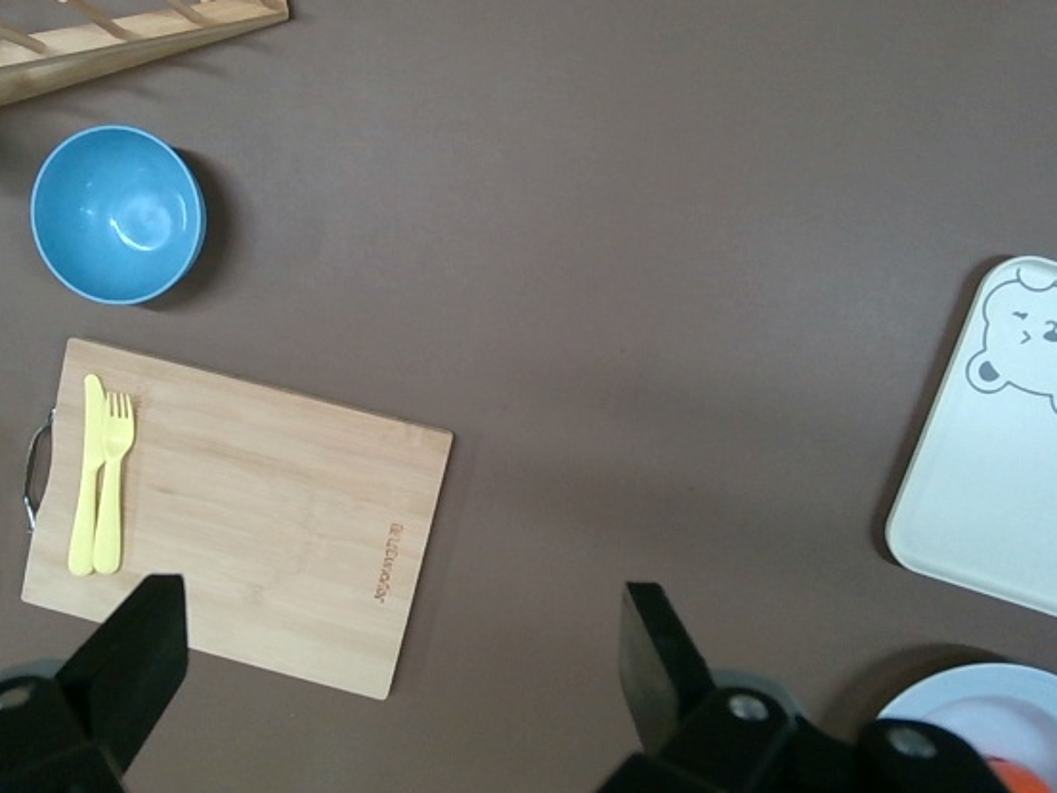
How far is the wooden board from me, looking through this camera? Give it in cm. A rough figure will do. -> roughly 62 cm
Across, is the wooden board bigger than 50 cm? -> no
